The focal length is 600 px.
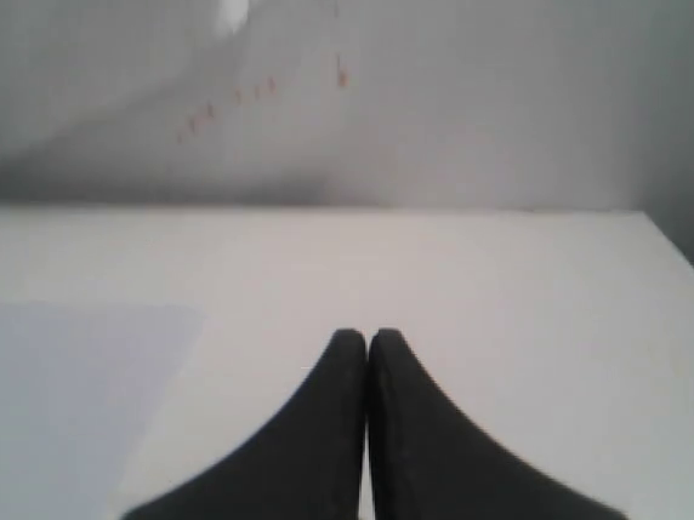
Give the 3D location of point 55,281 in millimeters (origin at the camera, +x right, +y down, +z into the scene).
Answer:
(-300, 22, 628)

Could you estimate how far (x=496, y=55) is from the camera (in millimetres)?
647

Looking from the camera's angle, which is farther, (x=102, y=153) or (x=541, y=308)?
(x=102, y=153)

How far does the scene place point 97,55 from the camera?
68.9cm

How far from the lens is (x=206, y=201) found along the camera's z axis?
772 millimetres

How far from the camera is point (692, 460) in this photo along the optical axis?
1.222 ft

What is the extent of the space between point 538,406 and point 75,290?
450 millimetres

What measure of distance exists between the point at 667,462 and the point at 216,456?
11.20 inches

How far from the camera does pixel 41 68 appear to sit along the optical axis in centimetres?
70.5

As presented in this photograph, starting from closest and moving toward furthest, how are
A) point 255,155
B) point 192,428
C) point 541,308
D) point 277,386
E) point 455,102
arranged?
1. point 192,428
2. point 277,386
3. point 541,308
4. point 455,102
5. point 255,155

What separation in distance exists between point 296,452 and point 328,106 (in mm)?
656

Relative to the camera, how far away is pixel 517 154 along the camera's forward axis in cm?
70.2

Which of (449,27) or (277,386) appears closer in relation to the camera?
(277,386)

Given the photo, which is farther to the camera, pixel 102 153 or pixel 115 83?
pixel 102 153

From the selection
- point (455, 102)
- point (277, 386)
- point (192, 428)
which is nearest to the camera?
point (192, 428)

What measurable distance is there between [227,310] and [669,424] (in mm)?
365

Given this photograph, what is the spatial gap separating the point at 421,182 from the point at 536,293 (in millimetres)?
233

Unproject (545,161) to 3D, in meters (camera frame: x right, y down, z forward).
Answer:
(0.235, -0.117, 0.703)

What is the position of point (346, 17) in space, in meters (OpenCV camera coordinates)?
(-0.001, -0.263, 0.642)

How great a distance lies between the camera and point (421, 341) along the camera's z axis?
0.498m

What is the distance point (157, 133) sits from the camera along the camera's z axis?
0.733 metres

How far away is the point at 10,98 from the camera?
72.7cm

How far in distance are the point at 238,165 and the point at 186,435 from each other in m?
0.402
